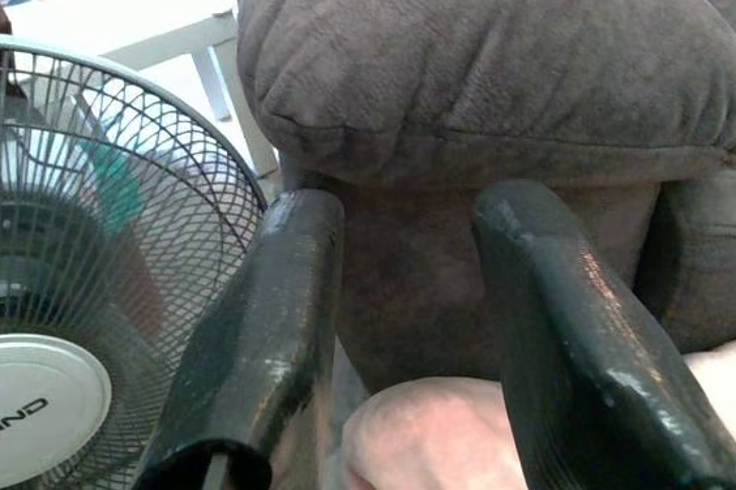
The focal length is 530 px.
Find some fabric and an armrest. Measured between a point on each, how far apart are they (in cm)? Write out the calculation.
Fabric: pixel (445, 33), depth: about 20.9 cm
Armrest: pixel (292, 283), depth: about 6.4 cm
Gap across the image: about 7.9 cm
Depth gap = 20.9 - 6.4 = 14.5 cm
Straight-line distance = sqrt(gap across the image^2 + depth gap^2) = sqrt(7.9^2 + 14.5^2) = 16.5 cm
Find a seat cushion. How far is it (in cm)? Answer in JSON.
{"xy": [713, 274], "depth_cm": 34.7}
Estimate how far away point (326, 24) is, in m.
0.214
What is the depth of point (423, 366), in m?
0.399
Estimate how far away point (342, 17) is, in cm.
21.2
